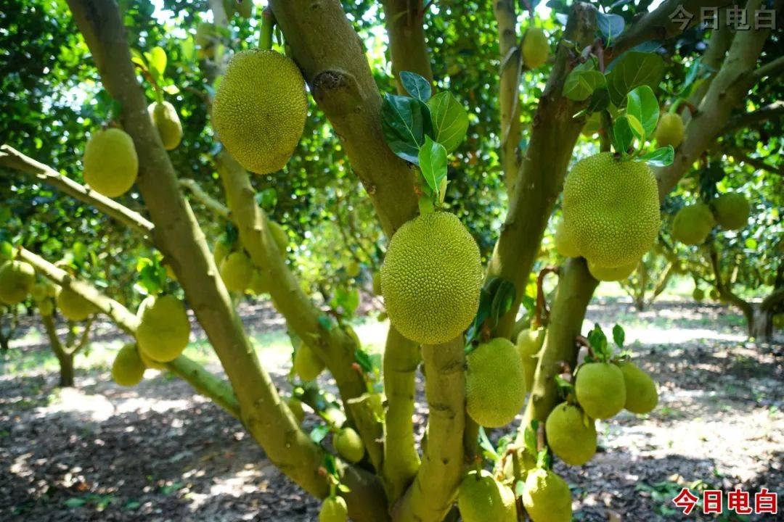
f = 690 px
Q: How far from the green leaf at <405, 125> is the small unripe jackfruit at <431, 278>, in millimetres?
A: 296 mm
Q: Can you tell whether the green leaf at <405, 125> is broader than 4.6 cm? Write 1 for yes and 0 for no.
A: 1
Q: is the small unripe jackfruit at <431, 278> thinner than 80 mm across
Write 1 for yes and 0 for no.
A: 0
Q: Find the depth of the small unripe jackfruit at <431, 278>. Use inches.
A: 50.5 in
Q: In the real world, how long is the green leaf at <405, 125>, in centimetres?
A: 13.6 cm
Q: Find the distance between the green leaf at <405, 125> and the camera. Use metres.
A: 1.323 m
